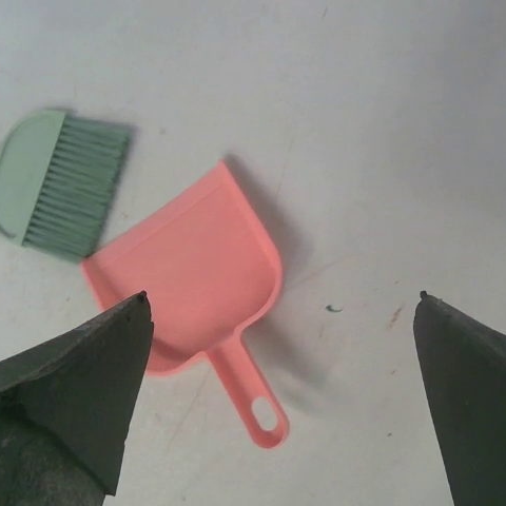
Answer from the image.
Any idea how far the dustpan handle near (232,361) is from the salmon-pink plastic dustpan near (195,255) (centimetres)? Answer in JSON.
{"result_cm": 9.3}
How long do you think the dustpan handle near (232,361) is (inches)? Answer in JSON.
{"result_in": 3.0}
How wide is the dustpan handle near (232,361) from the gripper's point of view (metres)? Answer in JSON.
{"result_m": 0.026}
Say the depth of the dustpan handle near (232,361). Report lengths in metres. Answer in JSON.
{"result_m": 0.321}
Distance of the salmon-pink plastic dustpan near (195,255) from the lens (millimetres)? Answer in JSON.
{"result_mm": 364}
